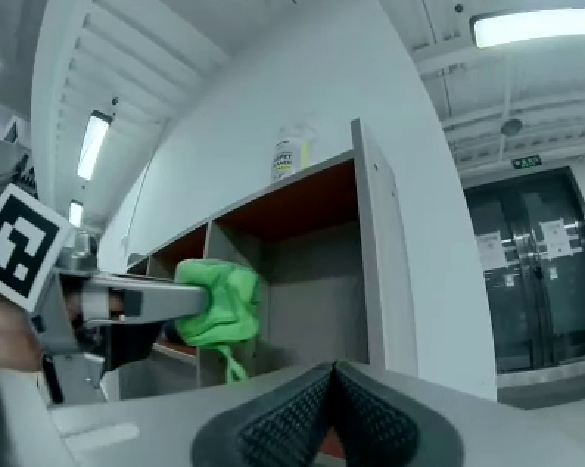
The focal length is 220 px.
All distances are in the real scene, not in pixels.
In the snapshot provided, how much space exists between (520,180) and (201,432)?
3736 mm

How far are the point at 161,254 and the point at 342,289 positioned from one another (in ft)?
1.485

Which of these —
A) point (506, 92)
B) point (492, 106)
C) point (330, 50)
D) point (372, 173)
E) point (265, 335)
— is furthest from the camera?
point (492, 106)

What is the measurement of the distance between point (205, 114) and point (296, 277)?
114.6 cm

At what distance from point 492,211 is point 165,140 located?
3714mm

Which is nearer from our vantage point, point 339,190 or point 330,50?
point 339,190

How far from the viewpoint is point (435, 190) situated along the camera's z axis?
26.6 centimetres

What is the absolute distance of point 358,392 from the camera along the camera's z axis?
7.5cm

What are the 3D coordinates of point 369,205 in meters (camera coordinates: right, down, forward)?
(0.064, -0.025, 0.180)

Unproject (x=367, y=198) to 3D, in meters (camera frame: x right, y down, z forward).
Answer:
(0.064, -0.031, 0.184)

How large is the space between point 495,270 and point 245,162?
3052mm

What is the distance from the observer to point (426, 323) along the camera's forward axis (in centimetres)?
22.2

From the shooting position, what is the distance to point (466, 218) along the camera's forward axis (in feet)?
0.750

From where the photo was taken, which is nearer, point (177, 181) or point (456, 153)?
point (177, 181)

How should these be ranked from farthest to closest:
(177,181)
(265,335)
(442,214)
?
(177,181) → (265,335) → (442,214)

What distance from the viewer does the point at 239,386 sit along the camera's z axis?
0.078m

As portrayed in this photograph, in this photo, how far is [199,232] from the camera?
0.399 m

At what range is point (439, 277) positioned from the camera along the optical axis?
0.229 metres

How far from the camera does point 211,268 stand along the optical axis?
210 mm

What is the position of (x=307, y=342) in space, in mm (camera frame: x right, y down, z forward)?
(19, 171, 325)

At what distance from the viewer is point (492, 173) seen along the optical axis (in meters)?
2.126

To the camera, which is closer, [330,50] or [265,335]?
[265,335]

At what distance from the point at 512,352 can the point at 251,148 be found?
126.56 inches
